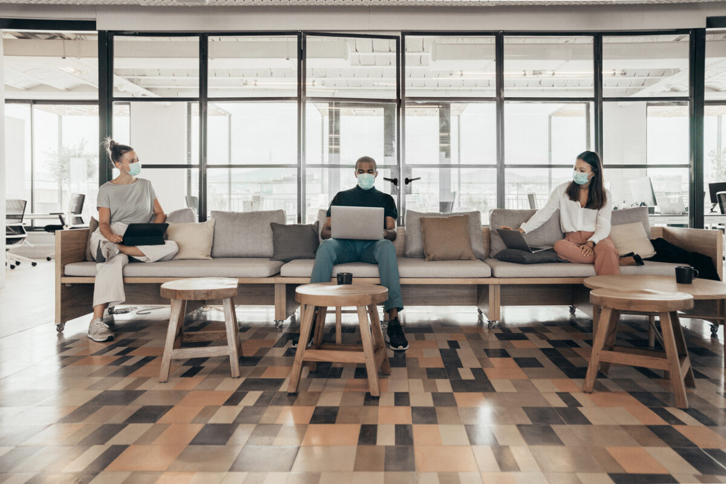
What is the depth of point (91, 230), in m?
3.455
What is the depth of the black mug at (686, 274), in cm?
233.8
